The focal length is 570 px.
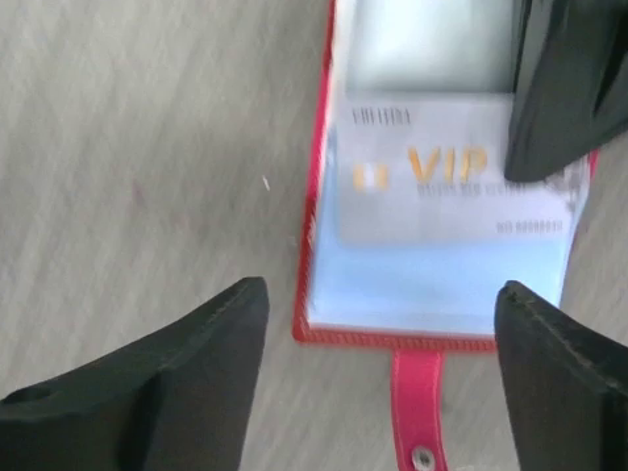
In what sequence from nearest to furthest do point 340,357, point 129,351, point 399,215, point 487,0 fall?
point 129,351
point 487,0
point 399,215
point 340,357

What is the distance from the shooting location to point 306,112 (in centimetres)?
19.3

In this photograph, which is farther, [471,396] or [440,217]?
[471,396]

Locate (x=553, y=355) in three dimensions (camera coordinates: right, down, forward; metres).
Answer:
(0.041, 0.021, 0.093)

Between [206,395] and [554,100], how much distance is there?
0.12 meters

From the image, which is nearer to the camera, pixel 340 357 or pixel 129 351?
pixel 129 351

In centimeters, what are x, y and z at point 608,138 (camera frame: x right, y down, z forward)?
(8.9, -2.9, 16.1)

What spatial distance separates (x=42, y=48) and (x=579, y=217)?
0.19m

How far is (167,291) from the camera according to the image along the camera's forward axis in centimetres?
21.4

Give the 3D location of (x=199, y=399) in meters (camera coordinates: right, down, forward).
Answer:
(-0.019, 0.028, 0.101)

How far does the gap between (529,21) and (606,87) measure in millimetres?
28

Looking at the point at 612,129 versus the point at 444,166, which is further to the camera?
the point at 444,166

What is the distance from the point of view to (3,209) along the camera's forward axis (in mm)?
201

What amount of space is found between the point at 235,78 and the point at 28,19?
62 mm

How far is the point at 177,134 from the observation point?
194mm

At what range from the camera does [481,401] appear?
237 mm

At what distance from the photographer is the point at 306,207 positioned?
204 millimetres

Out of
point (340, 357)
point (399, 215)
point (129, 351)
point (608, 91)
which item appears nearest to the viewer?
point (129, 351)

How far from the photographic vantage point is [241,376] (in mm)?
129

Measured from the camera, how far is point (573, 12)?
0.398 ft

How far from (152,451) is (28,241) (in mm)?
145

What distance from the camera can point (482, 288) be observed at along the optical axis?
8.12 inches

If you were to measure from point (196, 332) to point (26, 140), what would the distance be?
120mm
